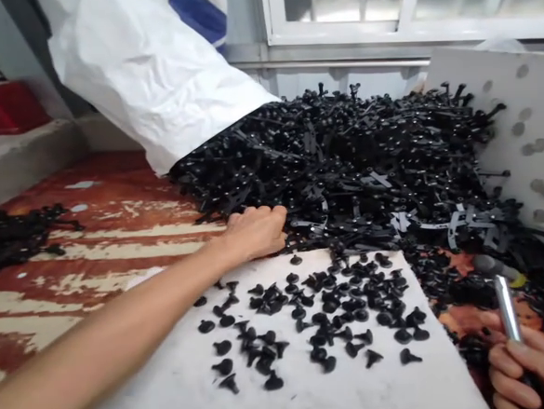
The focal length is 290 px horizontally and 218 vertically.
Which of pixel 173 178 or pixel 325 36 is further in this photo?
pixel 325 36

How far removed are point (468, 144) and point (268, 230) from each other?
1.375 feet

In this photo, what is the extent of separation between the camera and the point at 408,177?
1.358ft

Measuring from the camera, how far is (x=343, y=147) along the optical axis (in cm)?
50.3

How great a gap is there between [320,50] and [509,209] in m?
0.702

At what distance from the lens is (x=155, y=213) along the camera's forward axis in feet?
1.867

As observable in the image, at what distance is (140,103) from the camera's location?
451 millimetres

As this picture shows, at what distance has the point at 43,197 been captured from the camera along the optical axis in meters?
0.666

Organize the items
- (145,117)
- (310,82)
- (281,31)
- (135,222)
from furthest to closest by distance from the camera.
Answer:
(310,82) → (281,31) → (135,222) → (145,117)

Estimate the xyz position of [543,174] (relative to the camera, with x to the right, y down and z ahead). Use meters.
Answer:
(0.363, -0.054, 0.340)

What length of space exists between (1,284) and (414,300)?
539 millimetres

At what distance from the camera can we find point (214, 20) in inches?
24.21

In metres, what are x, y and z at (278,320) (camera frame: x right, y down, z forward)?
(0.008, 0.160, 0.310)

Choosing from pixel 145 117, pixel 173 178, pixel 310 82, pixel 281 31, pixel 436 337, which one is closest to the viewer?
pixel 436 337

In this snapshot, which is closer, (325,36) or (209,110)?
(209,110)

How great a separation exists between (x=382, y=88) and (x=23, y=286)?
983 millimetres

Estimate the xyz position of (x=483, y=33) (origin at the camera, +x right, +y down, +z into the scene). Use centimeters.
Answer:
(52.0, -55.8, 63.0)

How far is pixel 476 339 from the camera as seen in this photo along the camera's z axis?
0.276 metres

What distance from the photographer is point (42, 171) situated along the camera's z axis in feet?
2.472

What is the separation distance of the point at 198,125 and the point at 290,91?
1.628ft

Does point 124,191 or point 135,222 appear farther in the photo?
point 124,191

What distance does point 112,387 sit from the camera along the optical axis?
0.214 meters

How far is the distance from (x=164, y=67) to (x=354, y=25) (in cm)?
56.9
